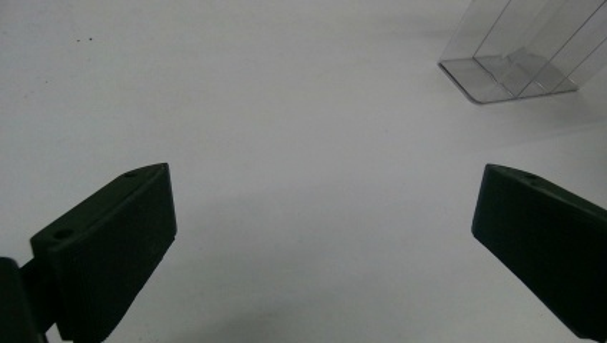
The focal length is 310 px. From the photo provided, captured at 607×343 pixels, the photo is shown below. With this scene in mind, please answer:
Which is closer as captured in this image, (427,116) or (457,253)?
(457,253)

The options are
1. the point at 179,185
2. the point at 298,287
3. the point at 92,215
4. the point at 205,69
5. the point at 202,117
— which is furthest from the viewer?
the point at 205,69

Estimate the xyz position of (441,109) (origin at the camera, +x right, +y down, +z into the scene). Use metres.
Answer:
(0.108, -0.049, 0.243)

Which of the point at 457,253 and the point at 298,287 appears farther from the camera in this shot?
the point at 457,253

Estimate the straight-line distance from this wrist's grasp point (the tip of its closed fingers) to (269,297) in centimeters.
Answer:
6.9

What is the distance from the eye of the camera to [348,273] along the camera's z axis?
6.09 inches

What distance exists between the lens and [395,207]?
0.597 feet

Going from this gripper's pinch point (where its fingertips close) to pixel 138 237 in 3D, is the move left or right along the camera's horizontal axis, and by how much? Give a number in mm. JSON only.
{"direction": "left", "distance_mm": 48}

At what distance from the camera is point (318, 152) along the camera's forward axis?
198mm

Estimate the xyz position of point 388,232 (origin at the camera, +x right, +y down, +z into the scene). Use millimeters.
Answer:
(47, 34, 172)

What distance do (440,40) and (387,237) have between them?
0.23 m

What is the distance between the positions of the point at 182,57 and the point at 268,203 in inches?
5.55

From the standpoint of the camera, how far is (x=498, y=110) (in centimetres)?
25.3

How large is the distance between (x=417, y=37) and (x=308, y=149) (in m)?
0.19

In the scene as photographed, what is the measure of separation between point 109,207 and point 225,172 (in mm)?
115

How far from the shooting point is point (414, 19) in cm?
32.5

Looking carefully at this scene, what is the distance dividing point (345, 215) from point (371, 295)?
0.144 feet

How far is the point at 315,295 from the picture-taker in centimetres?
14.6

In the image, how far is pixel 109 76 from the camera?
211 mm

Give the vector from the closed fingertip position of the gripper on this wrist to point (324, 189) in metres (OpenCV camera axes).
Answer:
(0.002, 0.008, 0.070)

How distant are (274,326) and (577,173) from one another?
238 millimetres

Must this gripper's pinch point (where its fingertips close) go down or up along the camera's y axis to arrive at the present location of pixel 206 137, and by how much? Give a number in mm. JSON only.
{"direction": "up", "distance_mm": 23}

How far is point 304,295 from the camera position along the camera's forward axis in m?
0.14

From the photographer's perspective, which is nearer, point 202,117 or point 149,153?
point 149,153

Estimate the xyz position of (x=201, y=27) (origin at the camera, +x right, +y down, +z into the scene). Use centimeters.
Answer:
(-8.6, -12.1, 26.0)

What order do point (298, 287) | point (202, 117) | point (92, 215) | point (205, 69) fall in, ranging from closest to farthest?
point (92, 215) < point (298, 287) < point (202, 117) < point (205, 69)

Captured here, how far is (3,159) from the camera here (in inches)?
6.41
